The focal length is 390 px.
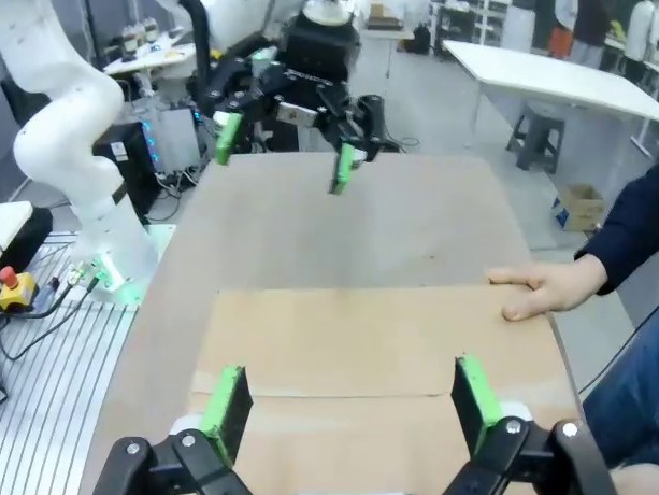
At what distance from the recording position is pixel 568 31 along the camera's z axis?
10.155 ft

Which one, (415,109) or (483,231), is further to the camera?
(415,109)

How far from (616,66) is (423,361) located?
16.003ft

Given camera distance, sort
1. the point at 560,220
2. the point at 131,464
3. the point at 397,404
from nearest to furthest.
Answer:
1. the point at 131,464
2. the point at 397,404
3. the point at 560,220

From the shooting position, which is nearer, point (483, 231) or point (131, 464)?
point (131, 464)

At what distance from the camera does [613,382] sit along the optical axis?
473mm

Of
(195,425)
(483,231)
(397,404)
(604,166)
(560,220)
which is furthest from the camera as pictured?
(604,166)

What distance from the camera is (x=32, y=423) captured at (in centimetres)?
48.5

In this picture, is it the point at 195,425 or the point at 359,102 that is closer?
the point at 195,425

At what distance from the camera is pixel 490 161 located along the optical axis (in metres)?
2.306

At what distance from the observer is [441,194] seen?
689 millimetres

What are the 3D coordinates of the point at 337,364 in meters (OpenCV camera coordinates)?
(0.007, 0.103, 0.335)

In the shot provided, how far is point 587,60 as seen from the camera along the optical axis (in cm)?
322.0

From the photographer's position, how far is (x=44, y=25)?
1.283 feet

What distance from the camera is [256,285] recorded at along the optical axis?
53.9cm

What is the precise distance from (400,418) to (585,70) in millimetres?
2007

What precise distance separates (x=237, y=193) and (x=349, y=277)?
0.292 m

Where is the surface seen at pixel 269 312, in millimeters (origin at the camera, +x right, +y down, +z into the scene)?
(-60, 65, 383)

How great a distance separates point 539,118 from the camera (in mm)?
2034

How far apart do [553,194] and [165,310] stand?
2.248 meters

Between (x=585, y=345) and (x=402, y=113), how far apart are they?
82.02 inches

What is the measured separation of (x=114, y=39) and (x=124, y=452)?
3927 millimetres

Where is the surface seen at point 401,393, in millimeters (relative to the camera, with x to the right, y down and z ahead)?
(61, 123, 310)
